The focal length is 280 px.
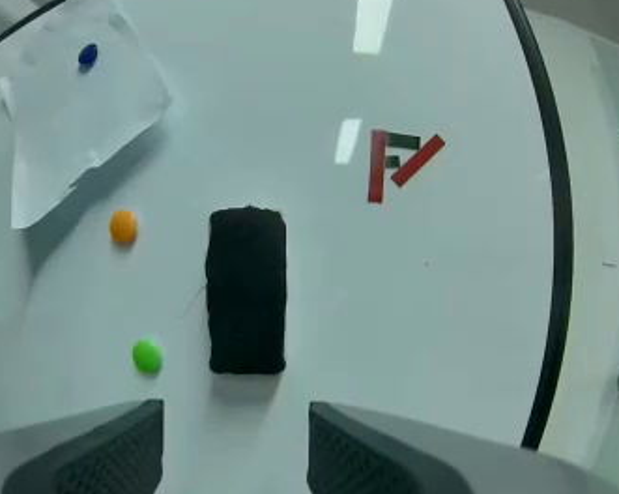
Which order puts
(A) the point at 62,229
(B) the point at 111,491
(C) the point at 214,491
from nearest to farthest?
(B) the point at 111,491, (C) the point at 214,491, (A) the point at 62,229

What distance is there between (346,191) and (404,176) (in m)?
0.046

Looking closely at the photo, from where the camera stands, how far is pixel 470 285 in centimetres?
20.8

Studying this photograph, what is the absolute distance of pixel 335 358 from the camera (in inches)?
8.13

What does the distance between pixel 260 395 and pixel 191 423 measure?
0.234 feet

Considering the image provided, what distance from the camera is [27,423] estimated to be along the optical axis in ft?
0.669

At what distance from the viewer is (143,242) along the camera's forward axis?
217mm

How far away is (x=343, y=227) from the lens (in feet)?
0.701

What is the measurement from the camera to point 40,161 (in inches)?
8.54

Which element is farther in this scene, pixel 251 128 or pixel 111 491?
pixel 251 128

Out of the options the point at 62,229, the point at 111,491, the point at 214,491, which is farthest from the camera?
the point at 62,229

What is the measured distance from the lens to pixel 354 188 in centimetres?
21.6

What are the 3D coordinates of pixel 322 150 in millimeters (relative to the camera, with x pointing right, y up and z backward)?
(12, 74, -218)

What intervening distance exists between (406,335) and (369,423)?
0.143m

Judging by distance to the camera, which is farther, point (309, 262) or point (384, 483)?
point (309, 262)

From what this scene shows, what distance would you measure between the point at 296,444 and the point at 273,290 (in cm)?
13.4

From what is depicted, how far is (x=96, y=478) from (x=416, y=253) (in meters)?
0.216

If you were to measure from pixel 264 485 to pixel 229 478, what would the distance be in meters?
0.032

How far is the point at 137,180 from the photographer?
0.221 metres

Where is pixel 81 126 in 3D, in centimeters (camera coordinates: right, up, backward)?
(-23.1, 13.4, -22.2)

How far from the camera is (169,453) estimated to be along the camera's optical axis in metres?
0.202

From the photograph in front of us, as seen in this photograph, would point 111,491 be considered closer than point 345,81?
Yes

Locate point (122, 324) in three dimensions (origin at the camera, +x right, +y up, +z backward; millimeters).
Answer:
(-166, -71, -212)
